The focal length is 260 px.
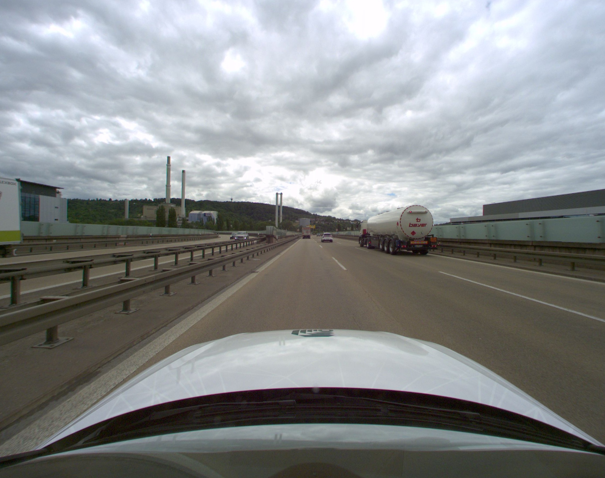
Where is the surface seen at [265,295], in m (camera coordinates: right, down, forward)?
(-0.91, 1.39, 6.44)

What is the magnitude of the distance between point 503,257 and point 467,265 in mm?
4555

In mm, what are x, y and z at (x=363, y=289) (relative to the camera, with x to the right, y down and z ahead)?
(1656, 1332, 6822)

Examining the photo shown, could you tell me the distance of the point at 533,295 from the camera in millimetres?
5987

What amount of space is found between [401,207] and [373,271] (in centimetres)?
1024

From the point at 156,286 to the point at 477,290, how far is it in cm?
757

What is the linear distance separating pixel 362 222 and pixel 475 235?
13.0 m

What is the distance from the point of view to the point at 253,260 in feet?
45.8

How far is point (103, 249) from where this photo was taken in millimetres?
22122

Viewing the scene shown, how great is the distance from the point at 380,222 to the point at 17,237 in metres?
20.4

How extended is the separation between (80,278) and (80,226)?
20.1m

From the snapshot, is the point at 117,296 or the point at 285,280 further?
the point at 285,280

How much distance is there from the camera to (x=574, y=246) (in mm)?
10160

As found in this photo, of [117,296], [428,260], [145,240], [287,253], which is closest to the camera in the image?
[117,296]

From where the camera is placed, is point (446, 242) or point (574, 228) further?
point (446, 242)

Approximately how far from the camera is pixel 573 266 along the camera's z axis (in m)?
9.40

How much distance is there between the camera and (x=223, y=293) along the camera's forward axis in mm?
6759

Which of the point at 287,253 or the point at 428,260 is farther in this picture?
the point at 287,253

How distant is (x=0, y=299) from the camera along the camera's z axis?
5102 millimetres

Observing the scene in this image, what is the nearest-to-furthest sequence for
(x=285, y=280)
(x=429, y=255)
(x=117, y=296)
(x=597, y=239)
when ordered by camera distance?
(x=117, y=296)
(x=285, y=280)
(x=597, y=239)
(x=429, y=255)

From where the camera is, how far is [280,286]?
7.55m

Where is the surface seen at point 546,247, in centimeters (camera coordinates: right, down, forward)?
(1124, 39, 1144)

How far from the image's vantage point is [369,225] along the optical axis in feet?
84.0
